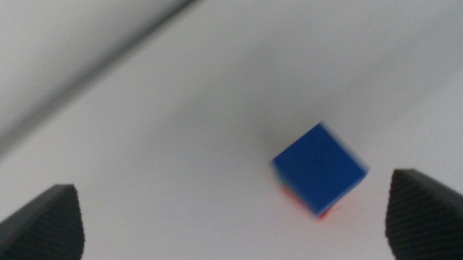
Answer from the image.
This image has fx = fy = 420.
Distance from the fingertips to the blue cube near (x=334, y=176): twenty centimetres.
